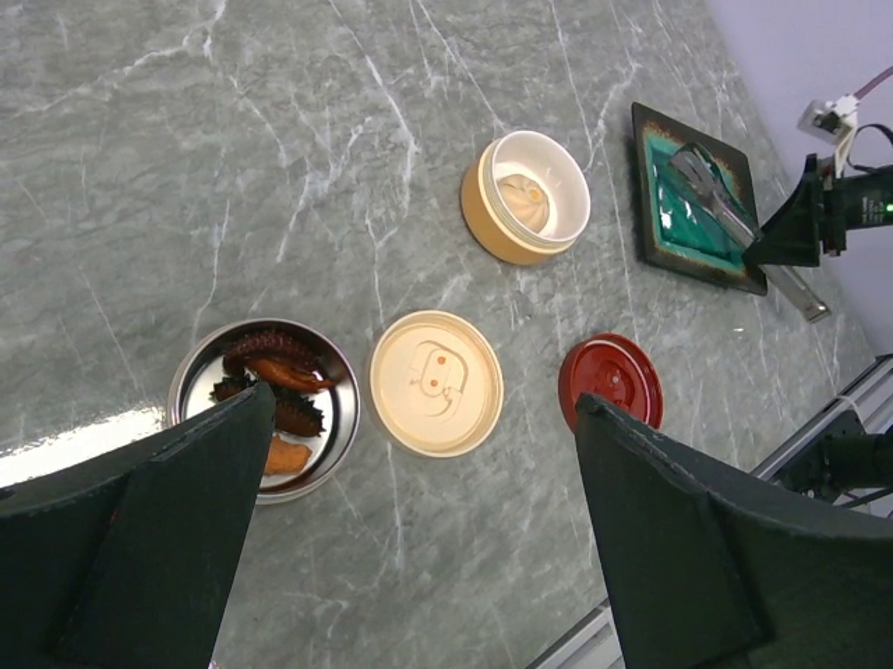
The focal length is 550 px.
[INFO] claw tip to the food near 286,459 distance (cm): 22.7
